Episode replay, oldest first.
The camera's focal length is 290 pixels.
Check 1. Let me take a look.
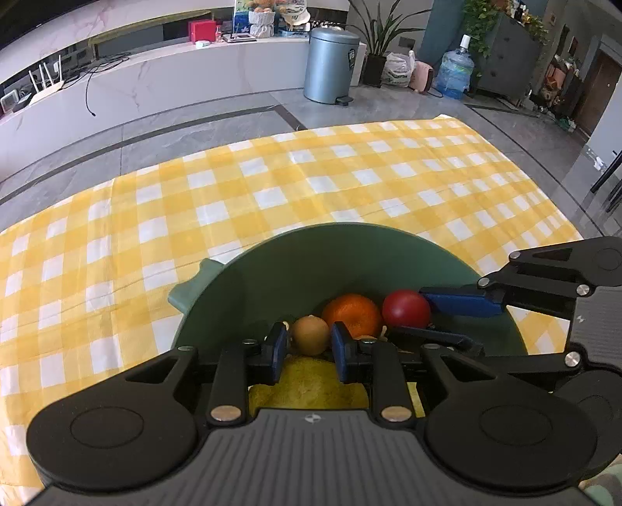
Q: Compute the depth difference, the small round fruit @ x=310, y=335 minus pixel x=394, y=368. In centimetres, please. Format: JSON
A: {"estimate_cm": 7.2}
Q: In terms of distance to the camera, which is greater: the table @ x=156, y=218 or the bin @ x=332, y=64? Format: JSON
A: {"estimate": "bin"}
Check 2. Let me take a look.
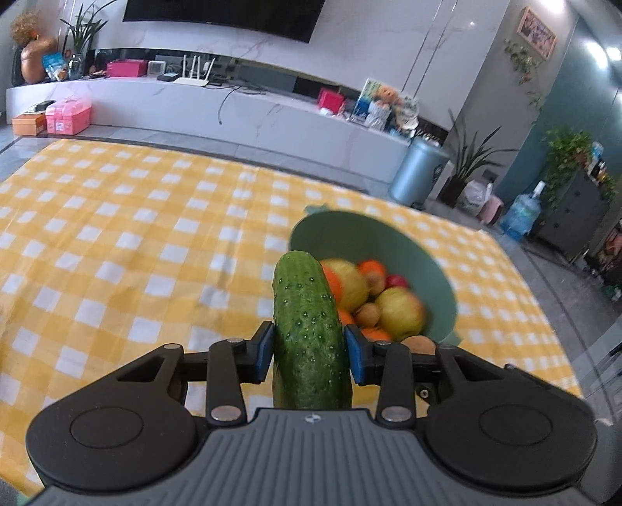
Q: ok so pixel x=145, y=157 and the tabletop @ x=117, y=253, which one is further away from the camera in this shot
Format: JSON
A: {"estimate": "pixel x=145, y=157"}
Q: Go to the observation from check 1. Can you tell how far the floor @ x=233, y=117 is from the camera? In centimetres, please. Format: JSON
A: {"estimate_cm": 117.5}
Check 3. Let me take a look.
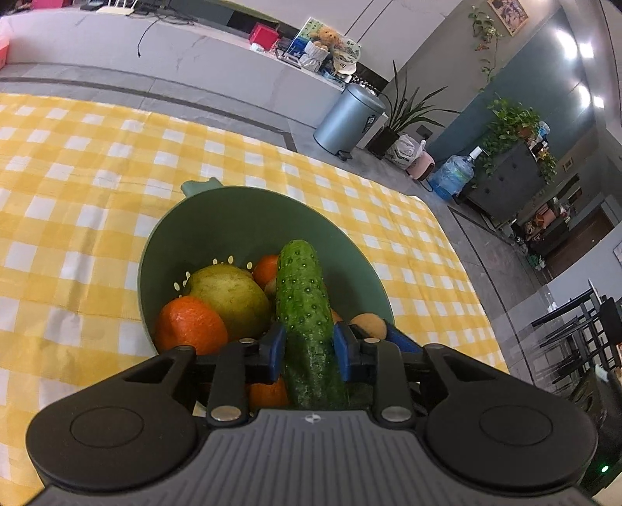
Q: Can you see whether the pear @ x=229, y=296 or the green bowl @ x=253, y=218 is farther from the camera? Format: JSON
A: {"estimate": "green bowl"}
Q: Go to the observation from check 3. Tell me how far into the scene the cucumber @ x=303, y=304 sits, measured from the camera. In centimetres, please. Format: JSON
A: {"estimate_cm": 15.4}
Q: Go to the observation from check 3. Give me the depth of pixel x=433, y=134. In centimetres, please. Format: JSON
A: {"estimate_cm": 223.1}
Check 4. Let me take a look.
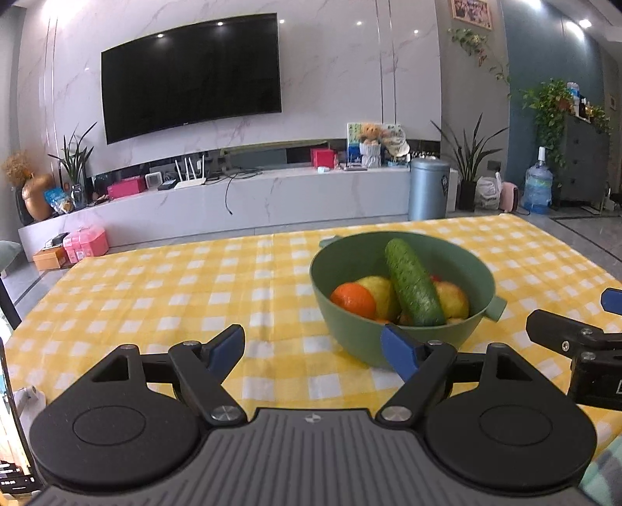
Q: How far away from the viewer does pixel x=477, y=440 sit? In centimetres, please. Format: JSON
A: {"estimate_cm": 4.6}
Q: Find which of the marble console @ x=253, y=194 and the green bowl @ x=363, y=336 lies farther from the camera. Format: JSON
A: {"estimate": "marble console"}
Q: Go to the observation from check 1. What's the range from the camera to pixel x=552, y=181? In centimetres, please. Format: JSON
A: {"estimate_cm": 144.3}
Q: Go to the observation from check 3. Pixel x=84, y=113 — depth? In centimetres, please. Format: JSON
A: {"estimate_cm": 25.8}
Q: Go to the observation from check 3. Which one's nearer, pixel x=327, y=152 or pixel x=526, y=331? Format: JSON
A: {"estimate": "pixel x=327, y=152"}
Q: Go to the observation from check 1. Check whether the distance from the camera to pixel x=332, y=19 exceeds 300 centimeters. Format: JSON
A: {"estimate": false}
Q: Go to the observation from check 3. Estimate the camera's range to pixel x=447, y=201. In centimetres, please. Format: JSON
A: {"estimate_cm": 240.6}
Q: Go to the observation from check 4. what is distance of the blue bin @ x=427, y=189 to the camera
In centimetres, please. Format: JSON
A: {"estimate_cm": 156.2}
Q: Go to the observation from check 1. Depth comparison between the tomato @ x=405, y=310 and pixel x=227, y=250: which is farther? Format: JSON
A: {"estimate": "pixel x=227, y=250"}
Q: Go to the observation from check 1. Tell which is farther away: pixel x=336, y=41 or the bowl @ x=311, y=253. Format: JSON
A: {"estimate": "pixel x=336, y=41"}
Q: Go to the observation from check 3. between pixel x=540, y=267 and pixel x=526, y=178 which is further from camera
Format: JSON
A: {"estimate": "pixel x=540, y=267"}
